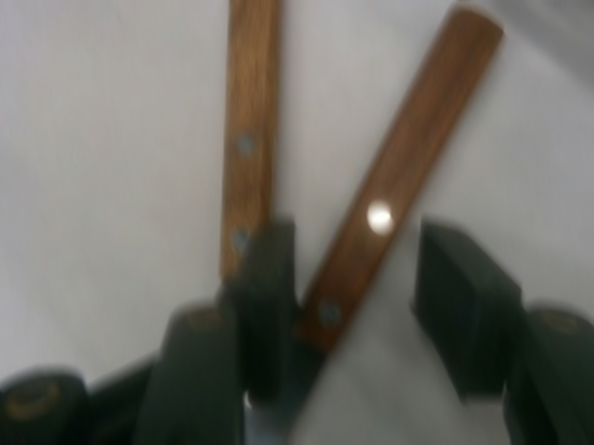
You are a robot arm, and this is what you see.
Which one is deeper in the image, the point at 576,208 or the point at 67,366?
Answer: the point at 67,366
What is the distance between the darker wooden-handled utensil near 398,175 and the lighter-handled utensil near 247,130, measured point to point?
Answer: 43 millimetres
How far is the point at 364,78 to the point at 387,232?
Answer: 49 millimetres
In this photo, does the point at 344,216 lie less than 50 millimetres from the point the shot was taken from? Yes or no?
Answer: no
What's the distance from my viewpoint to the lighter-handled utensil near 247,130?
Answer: 114 millimetres
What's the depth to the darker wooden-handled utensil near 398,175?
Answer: 103 millimetres
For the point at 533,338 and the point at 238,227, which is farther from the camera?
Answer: the point at 238,227
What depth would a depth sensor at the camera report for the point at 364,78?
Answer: 120 millimetres
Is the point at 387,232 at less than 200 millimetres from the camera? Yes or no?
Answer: yes
